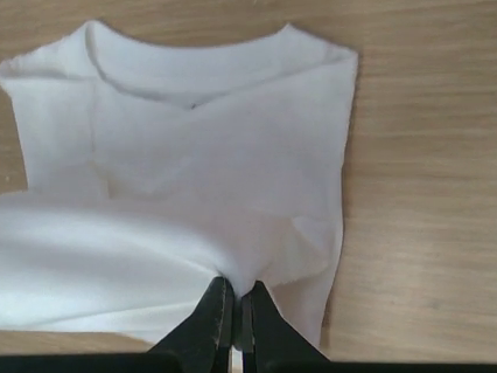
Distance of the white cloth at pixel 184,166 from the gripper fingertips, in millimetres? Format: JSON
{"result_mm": 182}

